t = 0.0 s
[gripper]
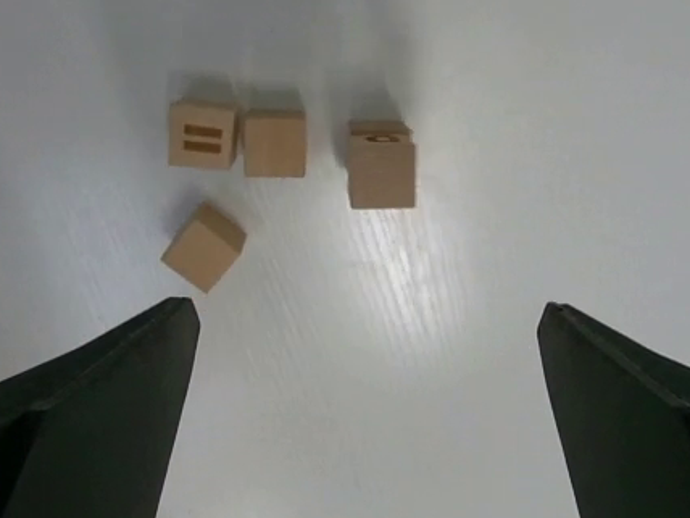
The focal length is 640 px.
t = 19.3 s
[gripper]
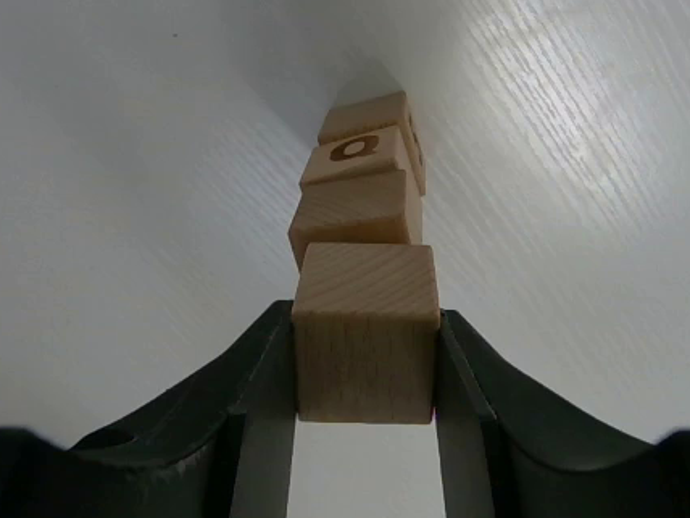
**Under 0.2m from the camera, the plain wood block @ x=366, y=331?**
yes

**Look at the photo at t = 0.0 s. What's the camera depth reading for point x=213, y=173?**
about 0.338m

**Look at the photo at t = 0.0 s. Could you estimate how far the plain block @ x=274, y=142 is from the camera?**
about 0.305m

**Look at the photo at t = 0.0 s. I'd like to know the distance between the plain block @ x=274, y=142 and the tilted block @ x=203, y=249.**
about 0.065m

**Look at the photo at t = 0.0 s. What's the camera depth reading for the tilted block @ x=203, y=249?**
about 0.323m

